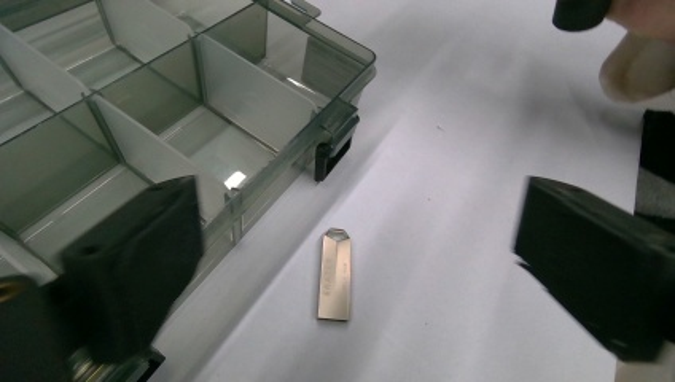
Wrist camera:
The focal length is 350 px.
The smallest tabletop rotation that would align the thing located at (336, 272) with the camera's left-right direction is 89°.
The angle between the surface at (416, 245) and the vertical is 90°.
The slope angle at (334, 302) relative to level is 4°.
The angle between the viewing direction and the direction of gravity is 34°.
